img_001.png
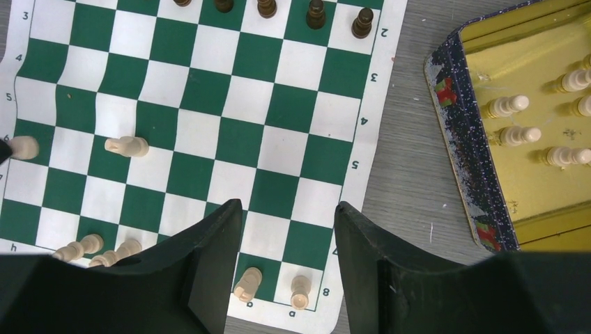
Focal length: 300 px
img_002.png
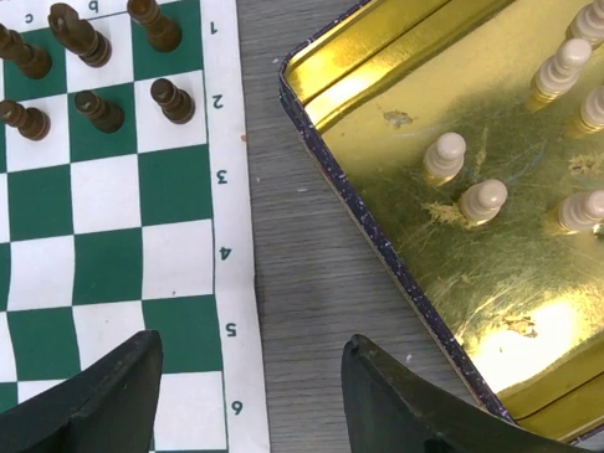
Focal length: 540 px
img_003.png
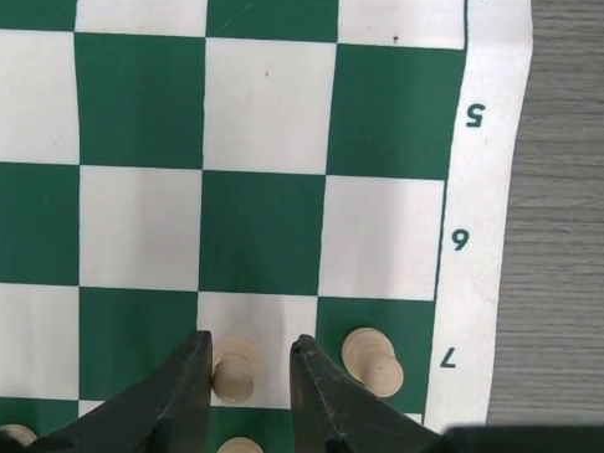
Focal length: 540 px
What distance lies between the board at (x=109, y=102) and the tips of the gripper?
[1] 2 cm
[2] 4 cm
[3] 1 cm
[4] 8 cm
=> 4
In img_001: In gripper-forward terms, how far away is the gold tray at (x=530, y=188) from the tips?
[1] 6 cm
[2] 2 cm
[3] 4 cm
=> 1
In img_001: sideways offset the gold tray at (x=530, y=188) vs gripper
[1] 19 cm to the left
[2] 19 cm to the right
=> 2
